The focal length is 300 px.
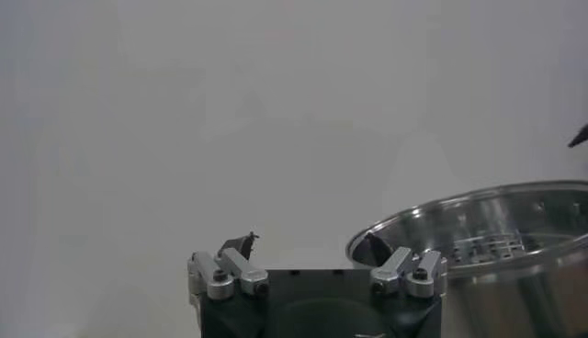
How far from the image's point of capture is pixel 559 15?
0.68m

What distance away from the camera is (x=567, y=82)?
26.77 inches

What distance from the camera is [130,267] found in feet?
2.02

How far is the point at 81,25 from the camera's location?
576 mm

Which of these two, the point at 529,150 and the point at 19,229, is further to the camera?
the point at 529,150

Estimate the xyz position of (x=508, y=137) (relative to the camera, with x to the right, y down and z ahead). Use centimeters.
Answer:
(47.4, -7.3, 66.6)

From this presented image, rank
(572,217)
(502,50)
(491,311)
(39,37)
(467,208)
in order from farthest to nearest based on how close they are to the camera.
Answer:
(502,50)
(39,37)
(467,208)
(572,217)
(491,311)

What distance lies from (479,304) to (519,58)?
26.09 inches

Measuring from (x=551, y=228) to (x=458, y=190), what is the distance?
0.27m

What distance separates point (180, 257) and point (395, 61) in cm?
60.7

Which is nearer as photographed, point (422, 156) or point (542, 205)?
point (542, 205)

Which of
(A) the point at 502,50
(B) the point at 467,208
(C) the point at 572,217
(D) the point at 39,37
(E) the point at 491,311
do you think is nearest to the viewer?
(E) the point at 491,311

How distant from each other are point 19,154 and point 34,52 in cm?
19.8

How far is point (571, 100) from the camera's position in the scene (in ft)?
2.24

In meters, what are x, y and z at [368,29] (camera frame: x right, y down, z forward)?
(0.153, -0.292, 0.626)

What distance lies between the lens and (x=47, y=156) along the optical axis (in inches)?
23.14

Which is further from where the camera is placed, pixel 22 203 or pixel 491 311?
pixel 22 203

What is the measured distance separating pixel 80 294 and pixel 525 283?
74.4 cm

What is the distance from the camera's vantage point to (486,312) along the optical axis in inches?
8.98

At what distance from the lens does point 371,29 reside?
0.63 metres

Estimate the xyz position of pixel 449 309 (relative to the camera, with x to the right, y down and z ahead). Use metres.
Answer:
(0.123, 0.111, 0.238)

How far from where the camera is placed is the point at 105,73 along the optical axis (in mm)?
587

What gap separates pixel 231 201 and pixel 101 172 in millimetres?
265
